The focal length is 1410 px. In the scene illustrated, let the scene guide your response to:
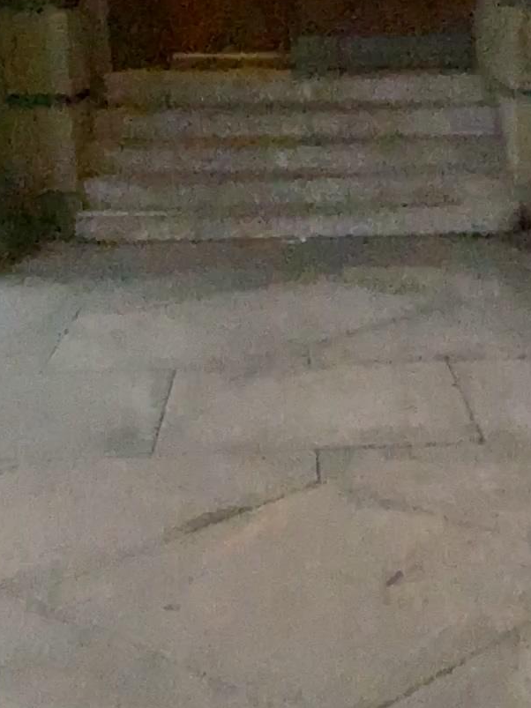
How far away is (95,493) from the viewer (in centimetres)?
379

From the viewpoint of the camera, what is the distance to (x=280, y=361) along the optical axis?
16.1 feet

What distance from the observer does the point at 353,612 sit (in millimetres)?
3038

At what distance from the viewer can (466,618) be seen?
297cm
